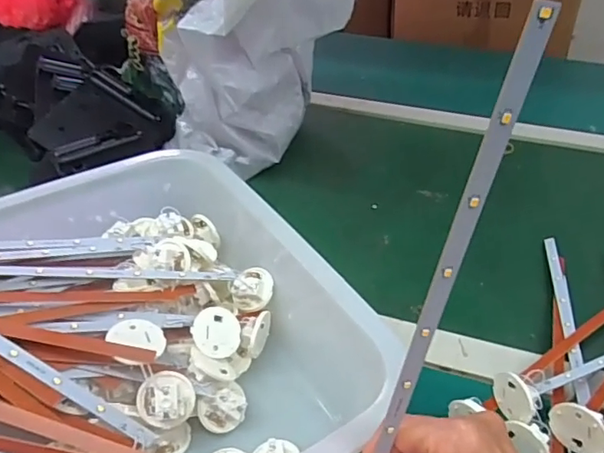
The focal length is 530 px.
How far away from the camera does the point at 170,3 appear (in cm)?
60.3

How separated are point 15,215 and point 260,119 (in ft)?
0.962

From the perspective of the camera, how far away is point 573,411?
1.088ft

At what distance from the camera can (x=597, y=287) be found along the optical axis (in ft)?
1.717

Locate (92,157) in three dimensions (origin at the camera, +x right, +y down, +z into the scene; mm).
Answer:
(-243, -79, 650)

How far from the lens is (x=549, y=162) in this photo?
698 millimetres

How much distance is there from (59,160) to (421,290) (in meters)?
0.429

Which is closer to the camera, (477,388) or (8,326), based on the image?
(8,326)

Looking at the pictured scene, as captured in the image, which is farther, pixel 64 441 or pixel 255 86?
pixel 255 86

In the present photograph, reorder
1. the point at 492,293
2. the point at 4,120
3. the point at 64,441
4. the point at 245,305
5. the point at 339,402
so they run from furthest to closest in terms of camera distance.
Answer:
the point at 4,120, the point at 492,293, the point at 245,305, the point at 339,402, the point at 64,441

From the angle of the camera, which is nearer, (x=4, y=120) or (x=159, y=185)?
(x=159, y=185)

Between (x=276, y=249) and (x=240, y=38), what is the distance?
11.22 inches

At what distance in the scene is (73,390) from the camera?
1.185 ft

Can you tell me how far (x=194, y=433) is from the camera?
1.297 feet

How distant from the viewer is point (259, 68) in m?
0.614

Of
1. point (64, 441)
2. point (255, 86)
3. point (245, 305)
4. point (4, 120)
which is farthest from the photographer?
point (4, 120)

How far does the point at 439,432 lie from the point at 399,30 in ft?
6.457

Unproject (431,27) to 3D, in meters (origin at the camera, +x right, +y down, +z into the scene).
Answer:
(0.476, -0.718, 1.938)

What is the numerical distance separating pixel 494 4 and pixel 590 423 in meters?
1.800

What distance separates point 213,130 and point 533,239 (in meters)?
0.390

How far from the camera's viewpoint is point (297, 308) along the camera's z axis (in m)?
0.442

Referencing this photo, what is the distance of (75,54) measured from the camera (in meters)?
0.873

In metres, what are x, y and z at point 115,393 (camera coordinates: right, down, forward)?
(-0.132, 0.120, 0.383)
